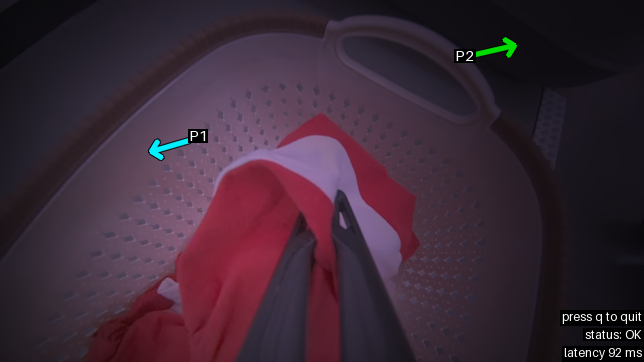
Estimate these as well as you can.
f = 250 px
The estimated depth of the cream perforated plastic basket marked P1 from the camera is 13.6 cm.
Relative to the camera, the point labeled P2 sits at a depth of 24.3 cm.
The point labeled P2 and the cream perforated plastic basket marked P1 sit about 34.0 cm from each other.
